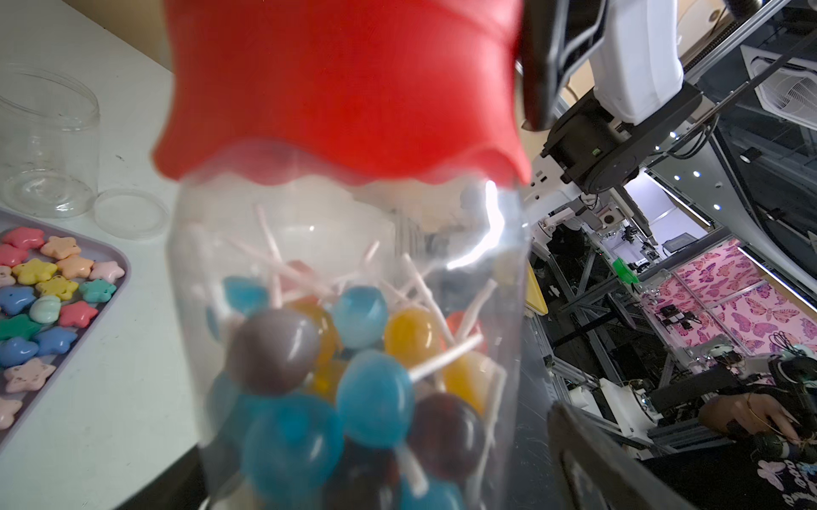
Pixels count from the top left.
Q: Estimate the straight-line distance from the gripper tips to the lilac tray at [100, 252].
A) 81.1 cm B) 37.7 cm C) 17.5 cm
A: B
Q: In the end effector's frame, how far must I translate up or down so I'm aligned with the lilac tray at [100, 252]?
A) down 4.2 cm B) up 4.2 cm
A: A
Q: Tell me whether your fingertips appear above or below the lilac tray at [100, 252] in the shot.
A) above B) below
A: B
